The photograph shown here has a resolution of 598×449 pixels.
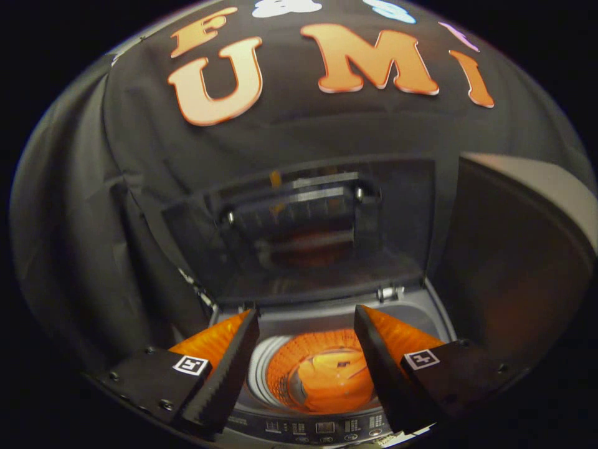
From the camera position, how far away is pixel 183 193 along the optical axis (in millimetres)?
614

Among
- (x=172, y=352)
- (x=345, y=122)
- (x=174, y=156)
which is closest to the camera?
(x=172, y=352)

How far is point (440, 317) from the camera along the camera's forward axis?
0.267m

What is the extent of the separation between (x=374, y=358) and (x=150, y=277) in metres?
0.796

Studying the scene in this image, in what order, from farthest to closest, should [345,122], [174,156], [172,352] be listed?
1. [174,156]
2. [345,122]
3. [172,352]

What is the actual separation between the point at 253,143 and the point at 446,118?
611 mm

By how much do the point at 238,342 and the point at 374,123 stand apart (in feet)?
1.939

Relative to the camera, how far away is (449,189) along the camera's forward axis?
528mm

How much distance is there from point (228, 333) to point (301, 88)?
0.592m

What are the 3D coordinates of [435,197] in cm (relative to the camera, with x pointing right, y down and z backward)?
(44.9, -10.3, -54.8)

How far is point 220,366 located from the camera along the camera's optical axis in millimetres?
67

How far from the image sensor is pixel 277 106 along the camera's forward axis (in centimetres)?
45.2

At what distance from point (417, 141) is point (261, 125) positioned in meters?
0.451

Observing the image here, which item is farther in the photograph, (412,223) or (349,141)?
(412,223)

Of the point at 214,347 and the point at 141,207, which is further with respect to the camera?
the point at 141,207

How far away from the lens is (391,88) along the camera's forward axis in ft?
1.263

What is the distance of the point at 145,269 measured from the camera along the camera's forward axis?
1.844 feet

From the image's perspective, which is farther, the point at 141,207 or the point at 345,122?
the point at 141,207

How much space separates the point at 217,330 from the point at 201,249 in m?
0.621

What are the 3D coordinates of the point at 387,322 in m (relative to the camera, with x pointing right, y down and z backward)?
(0.060, 0.077, -0.112)

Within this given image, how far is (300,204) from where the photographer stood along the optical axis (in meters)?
0.559

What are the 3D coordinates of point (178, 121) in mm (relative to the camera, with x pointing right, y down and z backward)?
(-392, -380, -473)

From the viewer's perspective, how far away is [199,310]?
0.723 m
